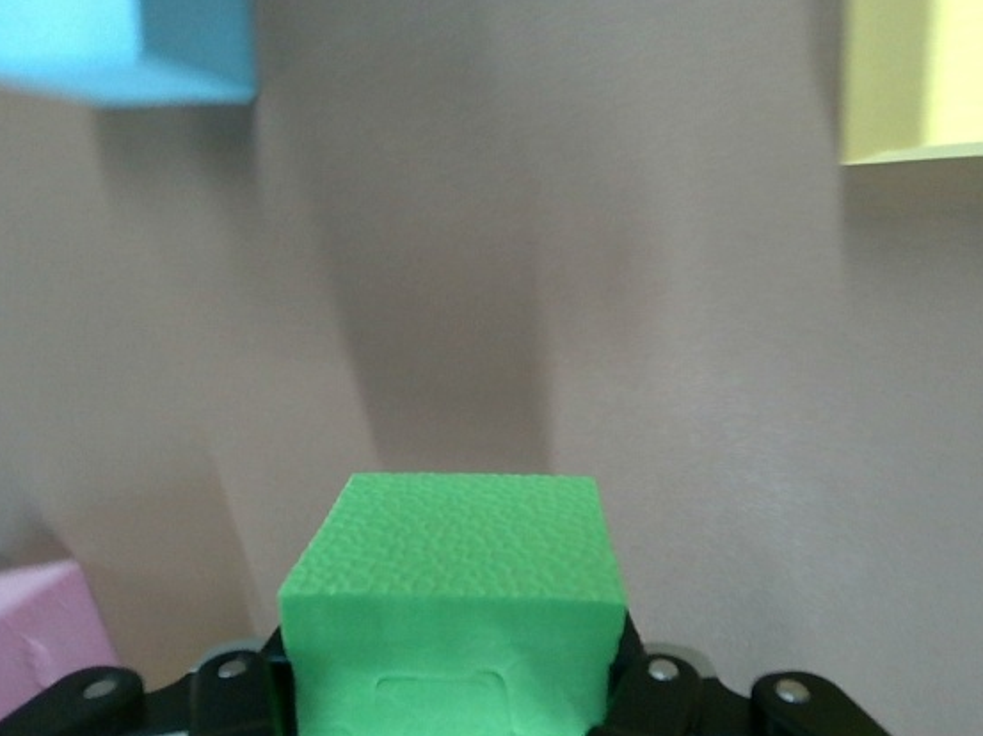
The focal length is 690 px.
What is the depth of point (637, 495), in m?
0.243
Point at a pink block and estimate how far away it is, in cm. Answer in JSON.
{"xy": [15, 630], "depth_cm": 25.4}
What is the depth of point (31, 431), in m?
0.276
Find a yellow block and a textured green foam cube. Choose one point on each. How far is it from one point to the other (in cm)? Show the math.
Yellow block: pixel (959, 20), depth ≈ 14.5 cm
Textured green foam cube: pixel (454, 603), depth ≈ 11.3 cm
Gap across the image ≈ 15.4 cm
Depth gap = 14.5 - 11.3 = 3.2 cm
Straight-line distance = √(gap across the image² + depth gap²) = √(15.4² + 3.2²) = 15.7 cm
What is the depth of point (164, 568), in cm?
28.1
